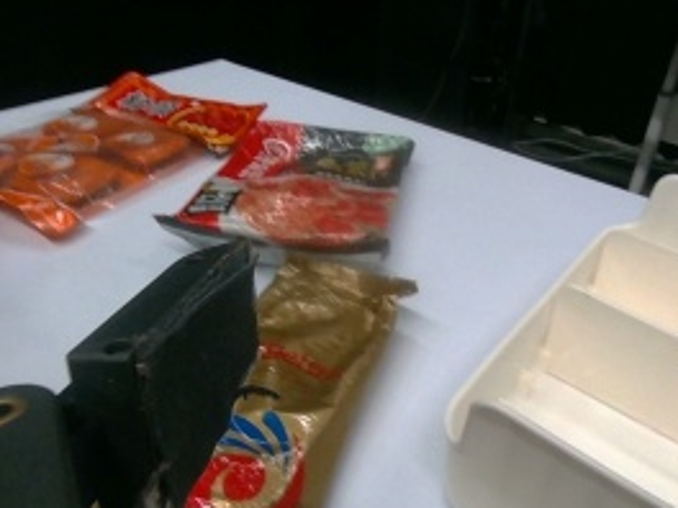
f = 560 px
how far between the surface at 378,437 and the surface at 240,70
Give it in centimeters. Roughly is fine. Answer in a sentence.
Taking depth into account, the surface at 378,437 and the surface at 240,70 are 59 centimeters apart.

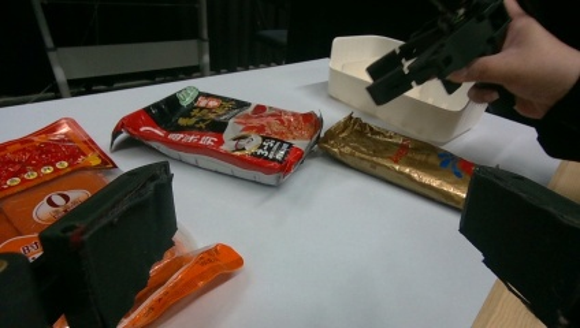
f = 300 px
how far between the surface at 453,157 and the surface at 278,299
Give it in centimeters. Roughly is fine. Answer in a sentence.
Taking depth into account, the surface at 453,157 and the surface at 278,299 are 24 centimeters apart.

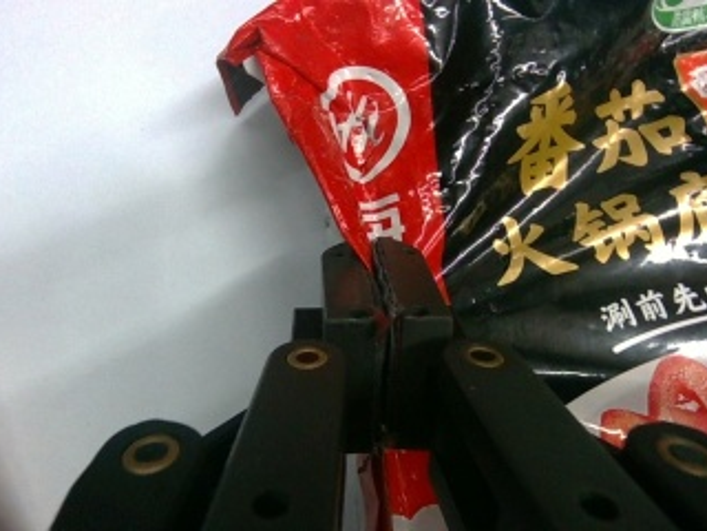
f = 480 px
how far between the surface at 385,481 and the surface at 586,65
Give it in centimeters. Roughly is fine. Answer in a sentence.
Taking depth into account, the surface at 385,481 and the surface at 586,65 are 9 centimeters apart.

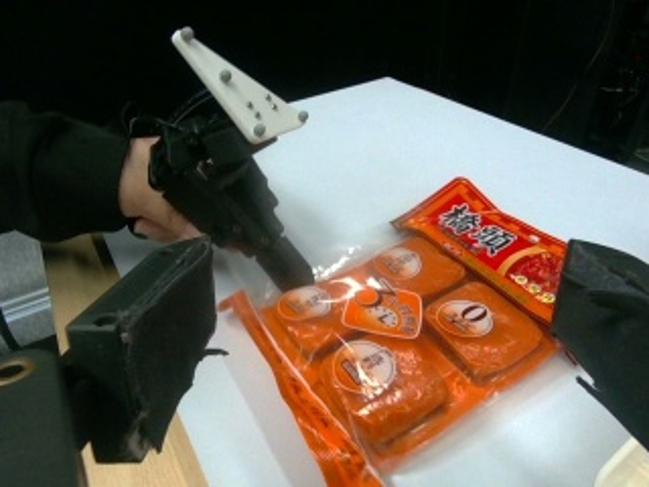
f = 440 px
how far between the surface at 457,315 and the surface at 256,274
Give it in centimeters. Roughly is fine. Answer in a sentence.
Taking depth into account, the surface at 457,315 and the surface at 256,274 are 16 centimeters apart.

